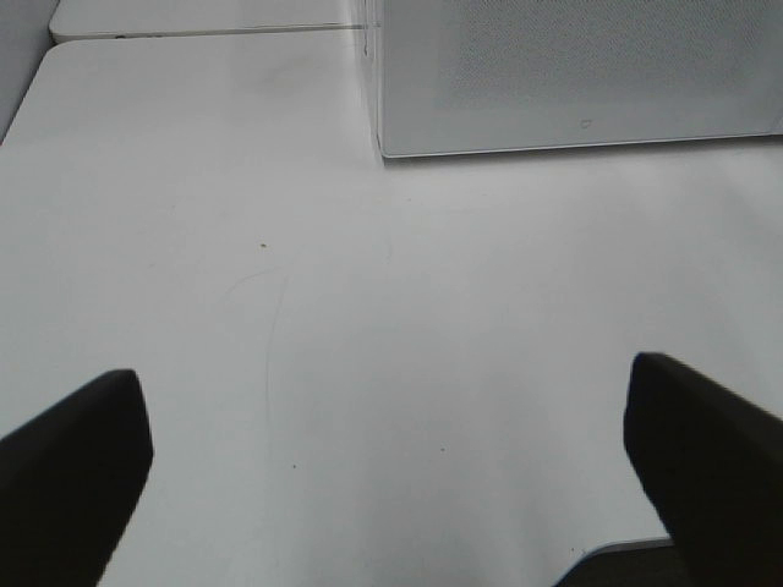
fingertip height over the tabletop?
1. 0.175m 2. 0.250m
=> 2
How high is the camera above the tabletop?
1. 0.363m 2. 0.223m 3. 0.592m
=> 1
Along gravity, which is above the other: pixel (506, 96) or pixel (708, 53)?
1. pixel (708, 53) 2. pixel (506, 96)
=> 1
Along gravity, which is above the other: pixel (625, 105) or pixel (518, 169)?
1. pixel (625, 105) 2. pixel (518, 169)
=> 1
